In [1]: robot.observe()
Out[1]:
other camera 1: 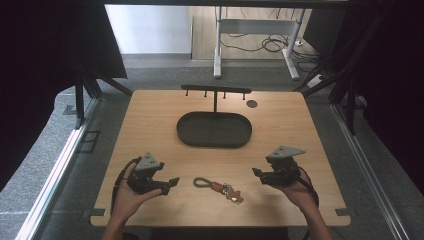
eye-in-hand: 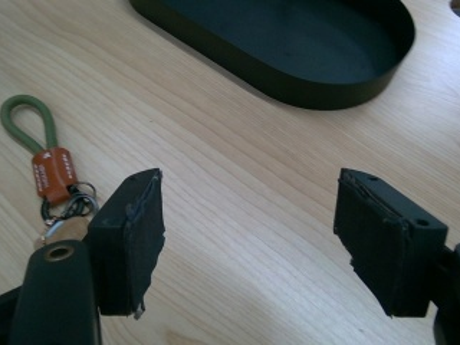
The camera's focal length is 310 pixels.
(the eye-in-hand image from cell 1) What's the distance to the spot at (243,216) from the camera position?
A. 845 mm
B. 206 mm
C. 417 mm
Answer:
B
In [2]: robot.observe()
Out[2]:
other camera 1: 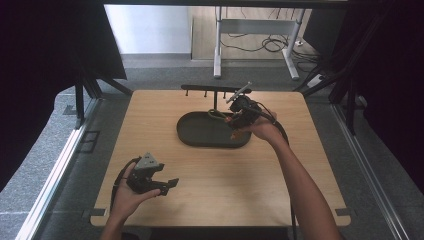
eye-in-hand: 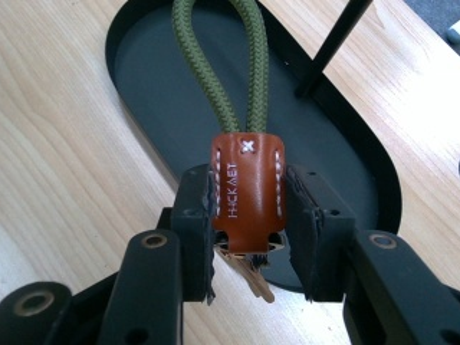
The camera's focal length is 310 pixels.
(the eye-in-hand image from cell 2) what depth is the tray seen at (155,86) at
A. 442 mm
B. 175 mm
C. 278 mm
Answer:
C
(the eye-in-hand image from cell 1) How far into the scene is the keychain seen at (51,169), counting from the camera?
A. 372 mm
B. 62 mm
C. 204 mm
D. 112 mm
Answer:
C
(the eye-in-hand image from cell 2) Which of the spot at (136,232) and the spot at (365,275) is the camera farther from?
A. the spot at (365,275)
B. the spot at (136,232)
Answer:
B
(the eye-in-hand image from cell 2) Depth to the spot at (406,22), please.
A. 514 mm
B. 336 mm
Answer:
B
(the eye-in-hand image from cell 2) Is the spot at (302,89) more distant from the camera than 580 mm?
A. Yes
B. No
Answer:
B
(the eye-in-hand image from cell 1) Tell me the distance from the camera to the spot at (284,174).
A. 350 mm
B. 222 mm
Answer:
B
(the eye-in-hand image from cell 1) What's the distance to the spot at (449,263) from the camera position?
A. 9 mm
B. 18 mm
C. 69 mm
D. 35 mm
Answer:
C
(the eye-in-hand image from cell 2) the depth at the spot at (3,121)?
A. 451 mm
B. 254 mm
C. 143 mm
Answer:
B
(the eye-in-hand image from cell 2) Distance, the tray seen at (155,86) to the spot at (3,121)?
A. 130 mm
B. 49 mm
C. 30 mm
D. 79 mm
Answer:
A
